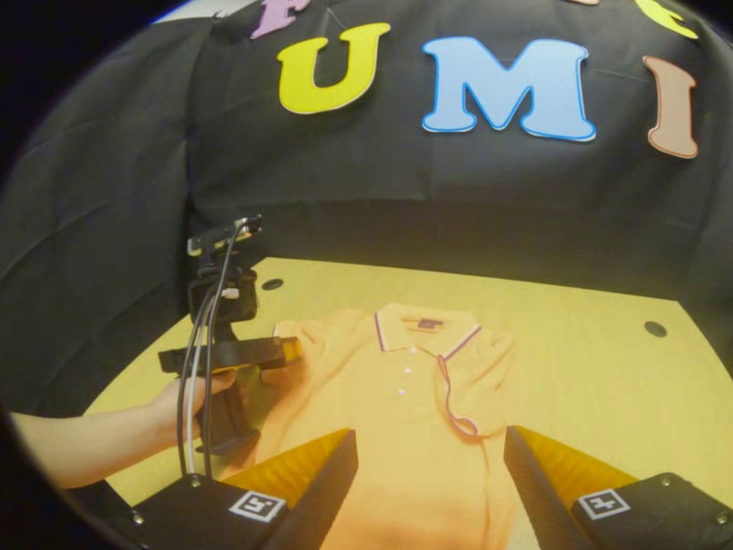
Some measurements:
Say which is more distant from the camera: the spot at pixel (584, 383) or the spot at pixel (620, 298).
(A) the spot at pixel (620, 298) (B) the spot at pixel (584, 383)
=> (A)
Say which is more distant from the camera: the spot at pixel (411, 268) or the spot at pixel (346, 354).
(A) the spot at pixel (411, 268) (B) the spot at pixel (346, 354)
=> (A)
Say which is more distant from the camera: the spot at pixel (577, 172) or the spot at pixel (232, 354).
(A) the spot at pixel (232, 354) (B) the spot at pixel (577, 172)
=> (B)
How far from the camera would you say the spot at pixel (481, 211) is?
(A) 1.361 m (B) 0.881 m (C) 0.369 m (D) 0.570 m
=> (D)
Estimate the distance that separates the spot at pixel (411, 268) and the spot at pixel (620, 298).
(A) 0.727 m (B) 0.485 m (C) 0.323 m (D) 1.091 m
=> (B)
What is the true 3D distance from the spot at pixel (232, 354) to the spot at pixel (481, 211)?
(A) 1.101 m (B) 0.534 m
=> (B)
